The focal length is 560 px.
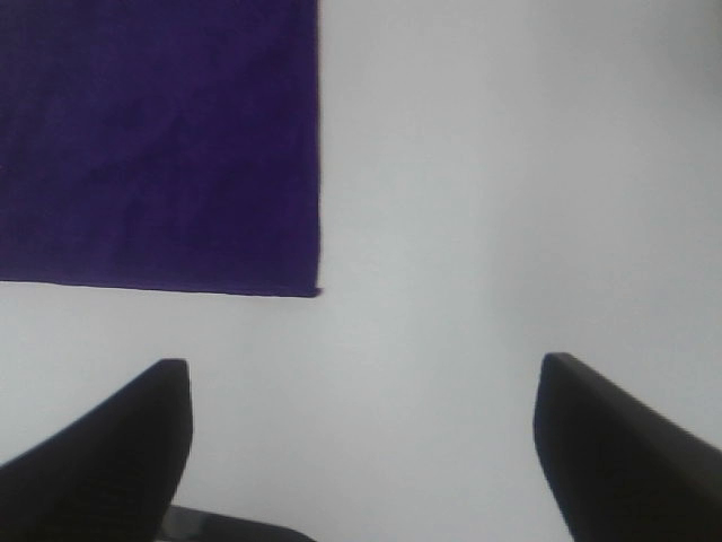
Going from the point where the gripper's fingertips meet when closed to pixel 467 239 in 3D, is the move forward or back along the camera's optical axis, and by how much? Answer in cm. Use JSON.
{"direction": "forward", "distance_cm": 16.4}

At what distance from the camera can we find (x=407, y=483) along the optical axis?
0.951 feet

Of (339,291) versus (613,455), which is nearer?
(613,455)

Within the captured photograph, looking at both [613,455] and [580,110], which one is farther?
[580,110]

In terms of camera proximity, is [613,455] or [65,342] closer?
[613,455]

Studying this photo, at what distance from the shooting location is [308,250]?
300 mm

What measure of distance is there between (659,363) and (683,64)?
0.14 meters

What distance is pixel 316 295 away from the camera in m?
0.30

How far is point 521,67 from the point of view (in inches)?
10.98

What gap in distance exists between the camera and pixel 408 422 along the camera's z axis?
29.0 centimetres

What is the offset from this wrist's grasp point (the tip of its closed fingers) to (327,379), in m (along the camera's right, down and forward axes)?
(-0.018, 0.037, 0.178)

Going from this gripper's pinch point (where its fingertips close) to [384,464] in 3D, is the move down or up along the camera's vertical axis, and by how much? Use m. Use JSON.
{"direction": "down", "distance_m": 0.079}

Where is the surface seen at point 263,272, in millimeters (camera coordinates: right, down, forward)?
(-53, 11, 305)

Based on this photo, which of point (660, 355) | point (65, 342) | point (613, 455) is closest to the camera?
point (613, 455)

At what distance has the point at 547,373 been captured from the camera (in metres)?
0.11

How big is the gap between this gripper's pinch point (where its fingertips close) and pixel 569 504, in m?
0.04

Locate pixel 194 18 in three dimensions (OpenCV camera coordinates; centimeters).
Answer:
(-9.1, -12.7, 31.1)

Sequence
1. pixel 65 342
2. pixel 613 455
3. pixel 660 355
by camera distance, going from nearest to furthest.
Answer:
pixel 613 455 → pixel 660 355 → pixel 65 342

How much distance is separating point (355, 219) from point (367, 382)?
0.279 ft

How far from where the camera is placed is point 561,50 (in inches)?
10.84

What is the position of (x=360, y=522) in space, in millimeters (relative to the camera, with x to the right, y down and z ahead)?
(0, 140, 295)

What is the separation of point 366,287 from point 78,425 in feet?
0.69

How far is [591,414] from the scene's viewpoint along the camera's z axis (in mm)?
96

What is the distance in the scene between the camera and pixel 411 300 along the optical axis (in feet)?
0.95

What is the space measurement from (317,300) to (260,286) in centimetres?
3.3

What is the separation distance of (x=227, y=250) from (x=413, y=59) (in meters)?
0.14

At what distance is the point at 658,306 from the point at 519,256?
6.6 cm
